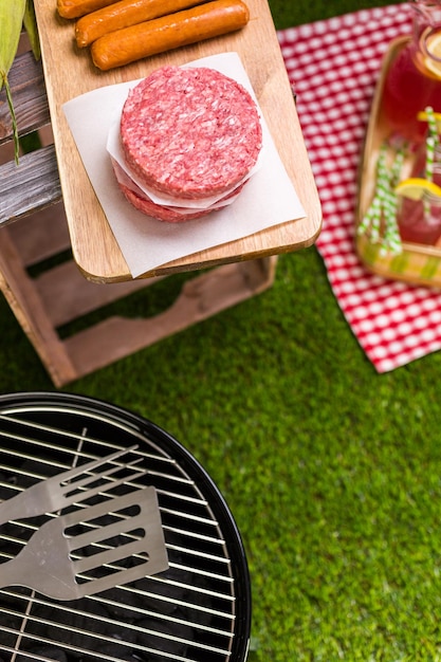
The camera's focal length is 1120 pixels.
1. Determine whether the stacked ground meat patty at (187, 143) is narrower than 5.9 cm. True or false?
false
